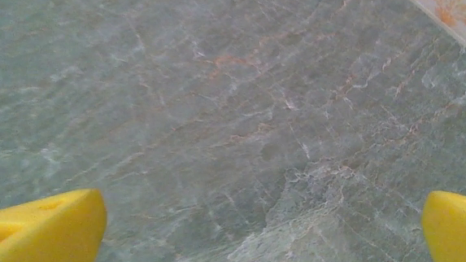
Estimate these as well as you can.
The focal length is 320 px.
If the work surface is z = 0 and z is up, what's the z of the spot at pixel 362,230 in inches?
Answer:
0.0
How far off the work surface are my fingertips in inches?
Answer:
4.4
